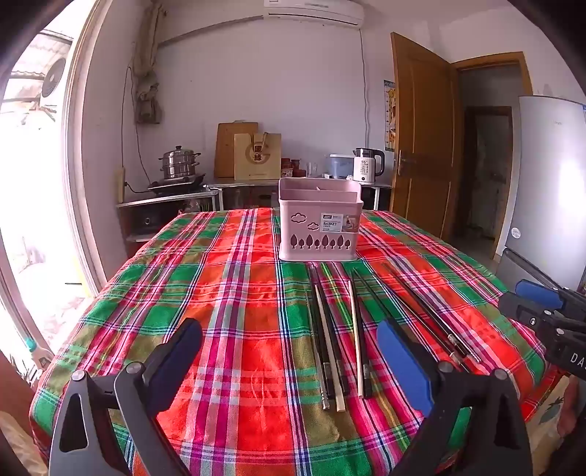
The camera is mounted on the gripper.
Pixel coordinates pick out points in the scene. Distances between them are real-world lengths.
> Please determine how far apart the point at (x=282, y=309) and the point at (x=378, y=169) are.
I get 1348 mm.
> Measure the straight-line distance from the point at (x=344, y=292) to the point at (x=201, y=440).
About 261 mm, straight-line.
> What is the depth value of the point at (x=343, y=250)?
Roughly 404 mm from the viewpoint.
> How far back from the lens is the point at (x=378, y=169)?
I'd say 1318 mm.
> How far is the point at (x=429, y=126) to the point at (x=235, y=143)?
I get 1397 mm.
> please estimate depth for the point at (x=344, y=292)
It's 316 mm away.
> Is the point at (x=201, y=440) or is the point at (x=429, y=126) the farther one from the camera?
Farther: the point at (x=429, y=126)
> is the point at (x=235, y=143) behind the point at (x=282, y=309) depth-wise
Yes.
